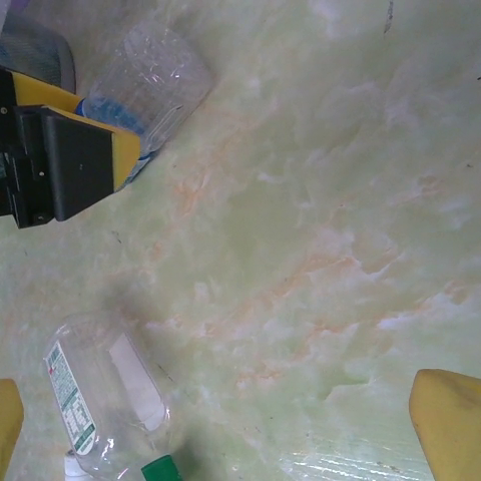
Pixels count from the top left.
* **fingertip plane to the white label near <80, 426>:** 0.107 meters.
* **end effector line-up move for the white label near <80, 426>:** Left: 0.083 meters, down: 0.141 meters.
